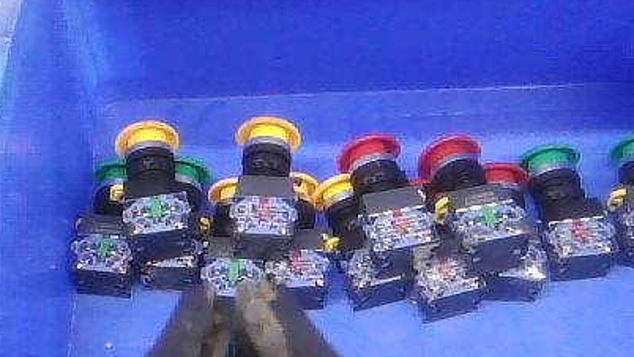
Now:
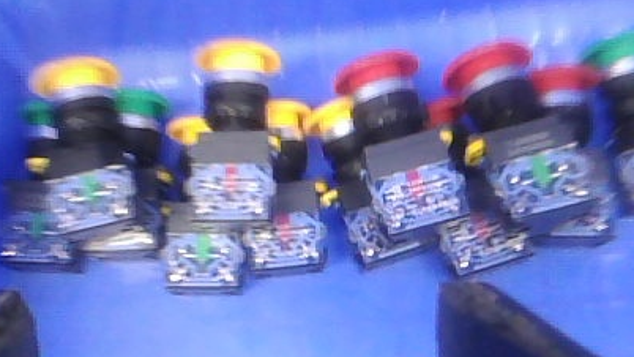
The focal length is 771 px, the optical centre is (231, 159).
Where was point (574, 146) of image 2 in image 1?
[513, 202]
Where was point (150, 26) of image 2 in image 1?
[194, 130]
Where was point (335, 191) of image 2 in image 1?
[336, 238]
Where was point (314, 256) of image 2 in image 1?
[320, 283]
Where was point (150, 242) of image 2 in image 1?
[192, 265]
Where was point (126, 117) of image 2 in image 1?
[179, 176]
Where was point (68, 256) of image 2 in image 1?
[126, 272]
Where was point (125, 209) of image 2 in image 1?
[182, 224]
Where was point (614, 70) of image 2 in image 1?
[539, 171]
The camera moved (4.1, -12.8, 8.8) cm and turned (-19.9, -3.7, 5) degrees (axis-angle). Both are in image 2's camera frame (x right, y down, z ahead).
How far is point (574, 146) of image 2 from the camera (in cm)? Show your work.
Same point in image 1: (513, 202)
Lens distortion: small
Without the rotation = (513, 202) rotated by (19.9, 3.7, -5) degrees = (577, -105)
Parallax in y = -105 - 146 = -251 px
Pixels from centre = -105 - 159 = -264 px
Depth = (focal length × move down - pixels from centre × move ahead) / parallax = (771 × (-12.8) - (-264) × 8.8) / (-251) = (-9868.8 - (-2323.2)) / (-251) = -7545.6 / (-251) = 30.1 cm
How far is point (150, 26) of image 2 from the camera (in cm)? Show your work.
Same point in image 1: (194, 130)
Lens distortion: small
Without the rotation = (194, 130) rotated by (19.9, 3.7, -5) degrees = (228, -151)
Parallax in y = -151 - 26 = -177 px
Pixels from centre = -151 - 159 = -310 px
Depth = (focal length × move down - pixels from centre × move ahead) / parallax = (771 × (-12.8) - (-310) × 8.8) / (-177) = (-9868.8 - (-2728)) / (-177) = -7140.8 / (-177) = 40.3 cm
